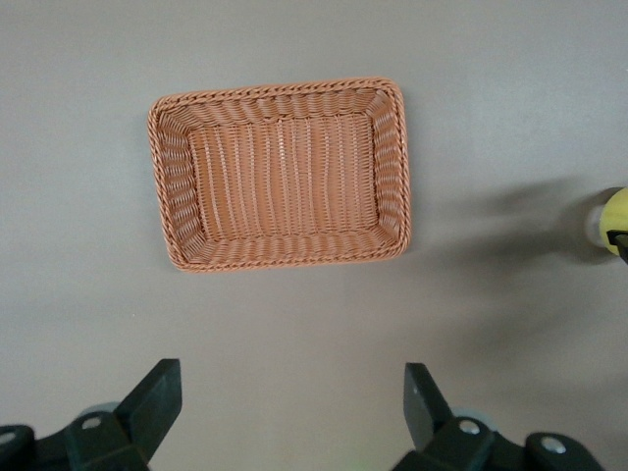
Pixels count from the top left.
Q: Point to an empty wicker basket, then give the depth in millimetres.
A: x=286, y=89, 500 millimetres
